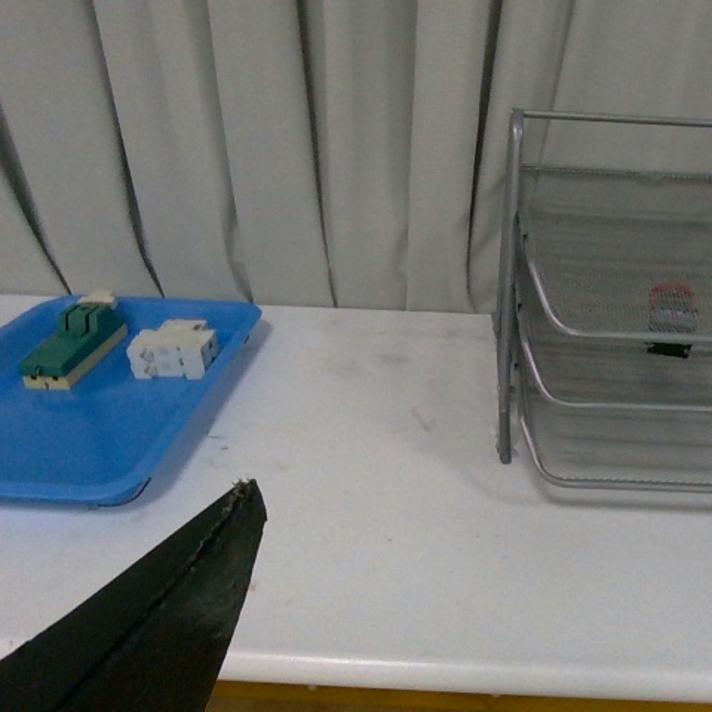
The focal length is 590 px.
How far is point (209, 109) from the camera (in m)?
0.60
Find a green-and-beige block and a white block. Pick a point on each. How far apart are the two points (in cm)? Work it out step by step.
Green-and-beige block: pixel (70, 346), depth: about 59.1 cm
White block: pixel (171, 352), depth: about 58.4 cm
Gap across the image: about 10.6 cm
Depth gap = 59.1 - 58.4 = 0.7 cm
Distance = sqrt(gap across the image^2 + depth gap^2) = sqrt(10.6^2 + 0.7^2) = 10.6 cm
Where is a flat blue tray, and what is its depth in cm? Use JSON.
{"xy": [101, 430], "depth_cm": 52.5}
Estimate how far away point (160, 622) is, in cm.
7.1
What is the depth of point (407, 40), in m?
0.57
